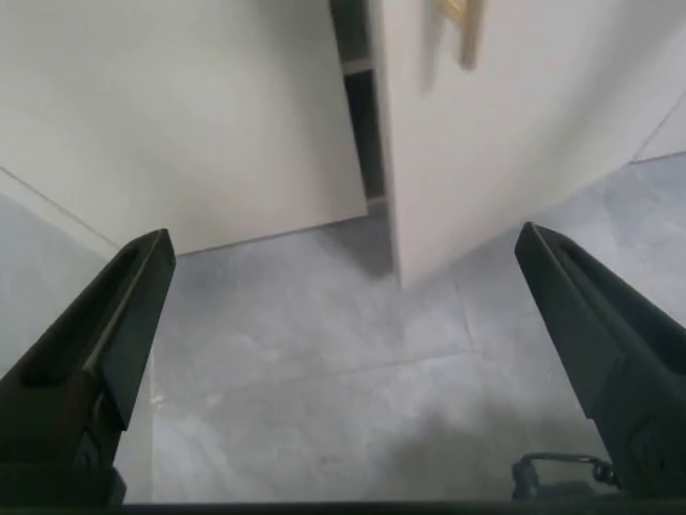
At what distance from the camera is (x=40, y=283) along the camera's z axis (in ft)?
1.935

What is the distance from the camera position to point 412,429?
29.49 inches

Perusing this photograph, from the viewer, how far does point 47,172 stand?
536 mm

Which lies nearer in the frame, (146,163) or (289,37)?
(289,37)

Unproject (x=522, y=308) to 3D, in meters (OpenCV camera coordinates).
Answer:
(0.300, 0.087, 0.798)

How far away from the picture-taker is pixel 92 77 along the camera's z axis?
0.431 m

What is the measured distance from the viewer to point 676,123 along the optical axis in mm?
661

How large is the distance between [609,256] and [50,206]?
876 mm

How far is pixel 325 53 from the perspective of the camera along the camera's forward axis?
45.7 centimetres

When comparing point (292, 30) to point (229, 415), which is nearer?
point (292, 30)

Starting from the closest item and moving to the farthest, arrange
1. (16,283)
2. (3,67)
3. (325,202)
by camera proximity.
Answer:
(3,67) → (16,283) → (325,202)

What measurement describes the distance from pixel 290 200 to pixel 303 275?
216 millimetres

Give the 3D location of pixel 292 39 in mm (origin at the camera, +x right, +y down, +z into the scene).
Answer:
(-48, -204, 435)

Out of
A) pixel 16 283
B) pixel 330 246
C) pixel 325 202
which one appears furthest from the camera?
pixel 330 246

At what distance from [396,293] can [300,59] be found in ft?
1.586

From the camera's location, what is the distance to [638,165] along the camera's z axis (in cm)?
86.5

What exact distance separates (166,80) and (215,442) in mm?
598

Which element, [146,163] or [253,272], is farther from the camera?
[253,272]

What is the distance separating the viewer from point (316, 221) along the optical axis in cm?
76.5

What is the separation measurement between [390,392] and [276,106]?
0.498 m

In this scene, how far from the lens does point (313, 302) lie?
852 mm

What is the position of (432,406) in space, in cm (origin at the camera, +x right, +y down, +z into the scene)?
(14.3, 24.4, 75.9)

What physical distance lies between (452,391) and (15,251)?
668mm
